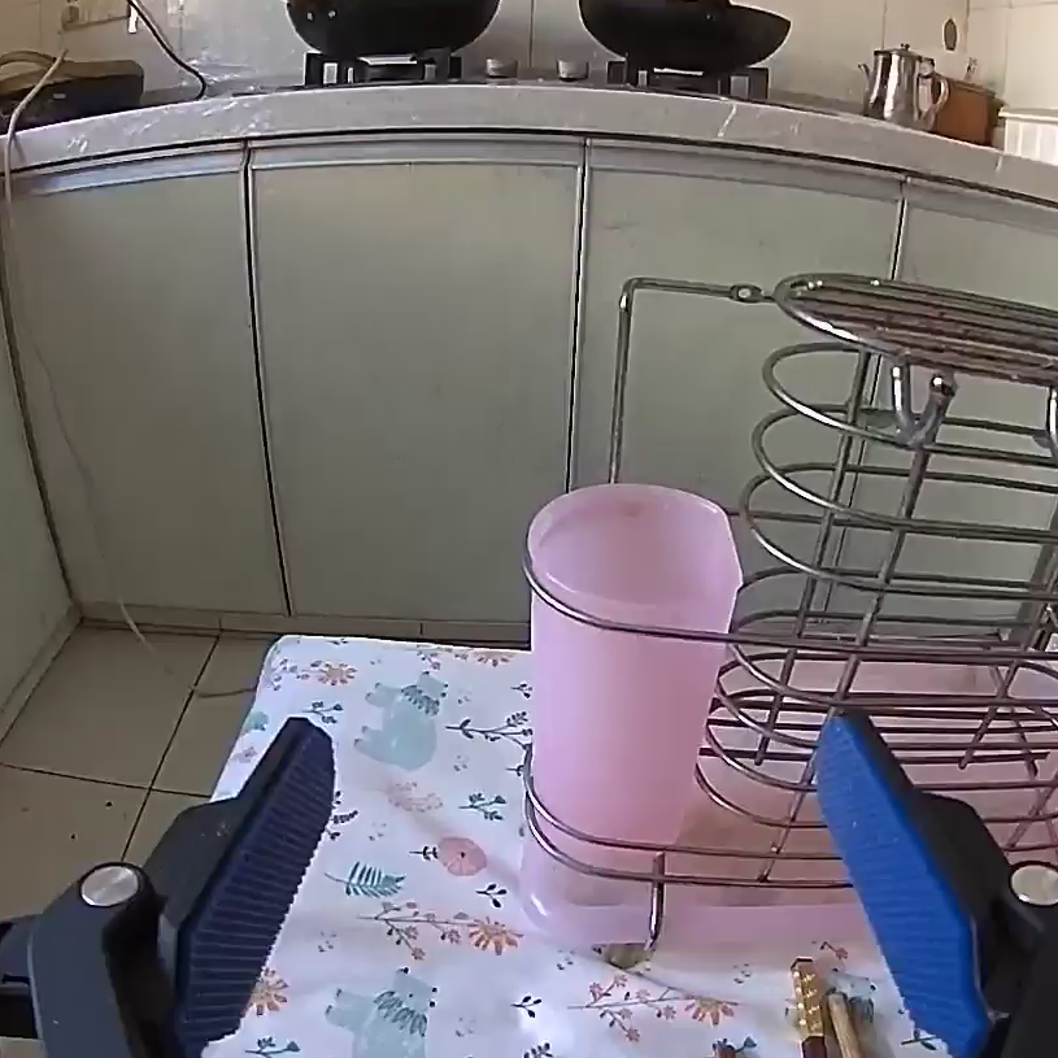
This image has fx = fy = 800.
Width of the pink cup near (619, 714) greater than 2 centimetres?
yes
